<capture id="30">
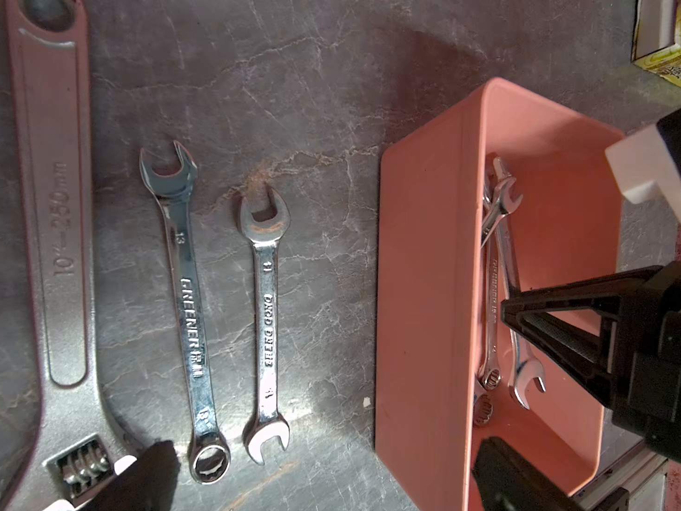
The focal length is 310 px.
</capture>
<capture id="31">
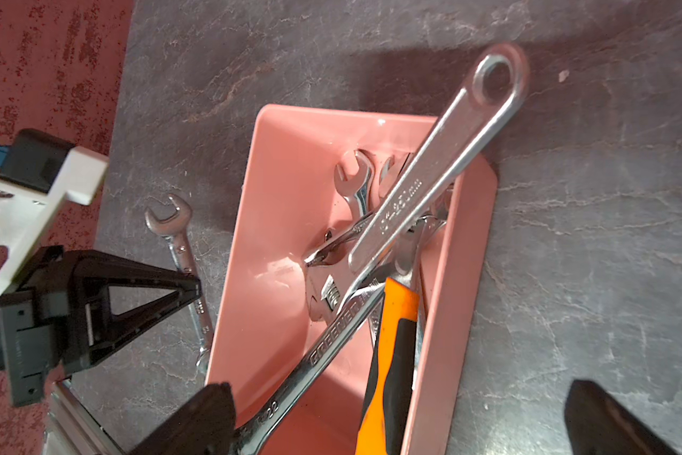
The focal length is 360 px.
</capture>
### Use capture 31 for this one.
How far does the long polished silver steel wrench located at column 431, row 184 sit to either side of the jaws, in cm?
right by 1.7 centimeters

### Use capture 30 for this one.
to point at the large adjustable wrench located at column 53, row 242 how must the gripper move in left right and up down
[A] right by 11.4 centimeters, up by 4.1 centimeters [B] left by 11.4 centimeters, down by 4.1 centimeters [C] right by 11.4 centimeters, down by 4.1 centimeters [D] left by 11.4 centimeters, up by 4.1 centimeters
D

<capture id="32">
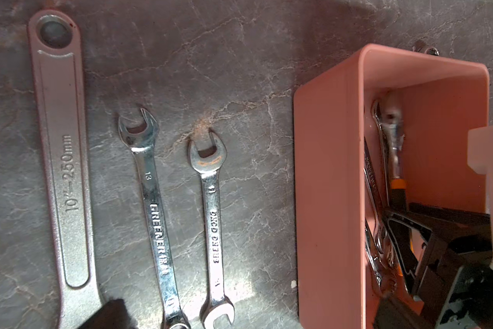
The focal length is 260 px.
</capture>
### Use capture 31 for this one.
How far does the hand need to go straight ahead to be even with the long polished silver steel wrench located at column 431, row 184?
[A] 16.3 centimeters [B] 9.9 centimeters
B

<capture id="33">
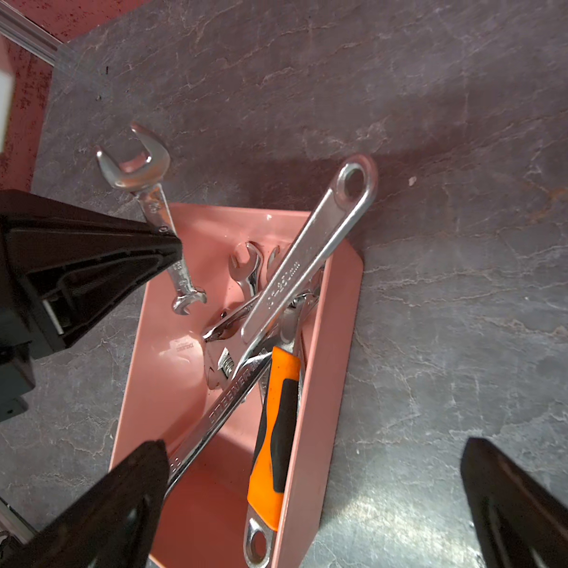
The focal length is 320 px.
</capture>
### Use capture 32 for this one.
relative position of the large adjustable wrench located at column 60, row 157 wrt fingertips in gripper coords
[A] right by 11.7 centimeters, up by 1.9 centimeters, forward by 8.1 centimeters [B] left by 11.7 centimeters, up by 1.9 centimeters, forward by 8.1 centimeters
B

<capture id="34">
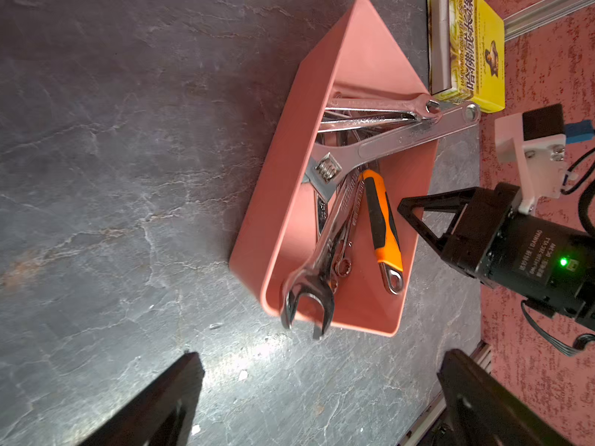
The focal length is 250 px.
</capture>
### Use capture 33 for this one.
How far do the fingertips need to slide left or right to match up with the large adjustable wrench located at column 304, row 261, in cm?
left by 0.5 centimeters

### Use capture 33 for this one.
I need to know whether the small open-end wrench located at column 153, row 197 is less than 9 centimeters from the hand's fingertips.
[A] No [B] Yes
A

